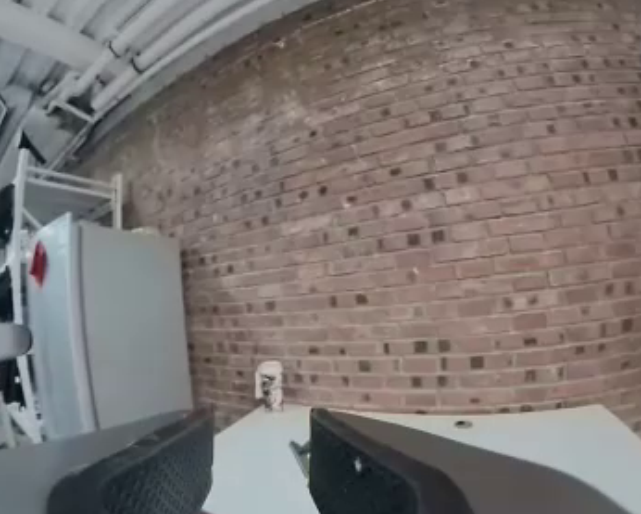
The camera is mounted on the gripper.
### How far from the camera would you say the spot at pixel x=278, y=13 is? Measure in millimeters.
The camera is 1166 millimeters from the spot at pixel x=278, y=13.

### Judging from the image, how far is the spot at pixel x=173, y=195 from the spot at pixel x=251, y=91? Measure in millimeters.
They're about 649 millimeters apart.

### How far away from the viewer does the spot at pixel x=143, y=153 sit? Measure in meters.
Roughly 1.432 meters from the viewpoint.

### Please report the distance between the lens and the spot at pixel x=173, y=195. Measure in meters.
About 1.308 meters.

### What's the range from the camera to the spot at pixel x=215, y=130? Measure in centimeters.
Around 124.0 centimeters.

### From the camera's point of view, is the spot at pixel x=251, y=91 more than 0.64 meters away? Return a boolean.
True

